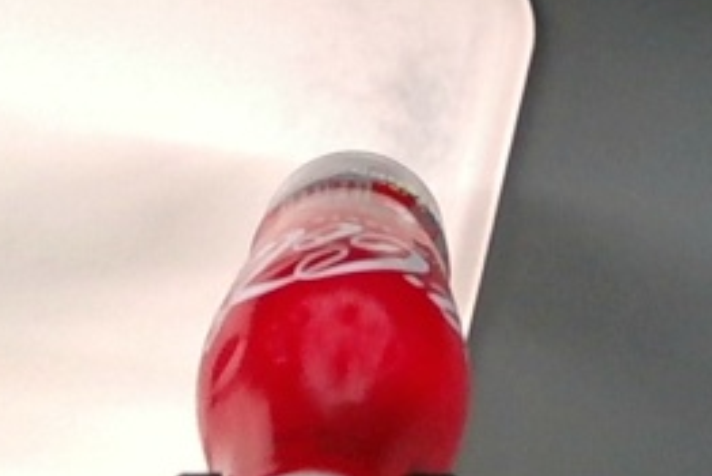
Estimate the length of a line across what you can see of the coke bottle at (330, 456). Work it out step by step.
Physical size ~ 4.0 cm
Opposite edges: (207, 452), (451, 461)
Apparent size = sqrt((451 - 207)**2 + (461 - 452)**2) = 244 px
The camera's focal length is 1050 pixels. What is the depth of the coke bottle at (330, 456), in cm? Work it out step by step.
Depth = focal length * physical size / apparent size = 1050 * 4.0 / 244 = 17.2 cm
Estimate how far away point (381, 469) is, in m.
0.155
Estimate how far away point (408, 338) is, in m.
0.176
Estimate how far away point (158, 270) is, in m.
0.424
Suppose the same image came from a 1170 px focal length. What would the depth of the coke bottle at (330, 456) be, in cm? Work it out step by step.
Depth = focal length * physical size / apparent size = 1170 * 4.0 / 244 = 19.2 cm
